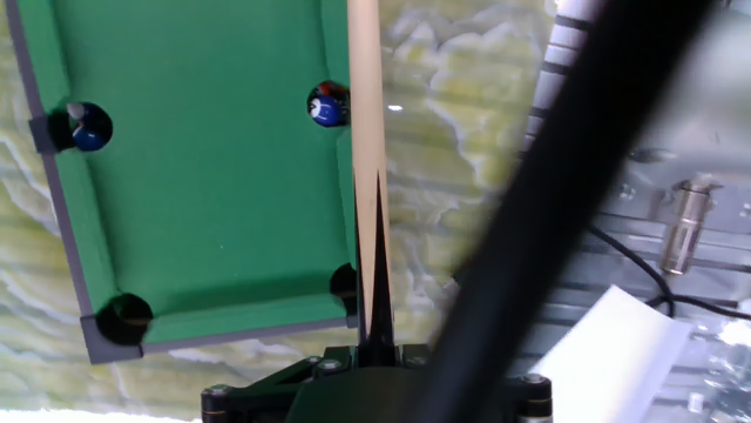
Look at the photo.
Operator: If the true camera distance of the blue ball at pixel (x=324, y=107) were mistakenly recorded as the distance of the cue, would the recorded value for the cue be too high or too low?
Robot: Too high.
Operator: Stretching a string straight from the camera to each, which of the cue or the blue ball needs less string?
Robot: The cue.
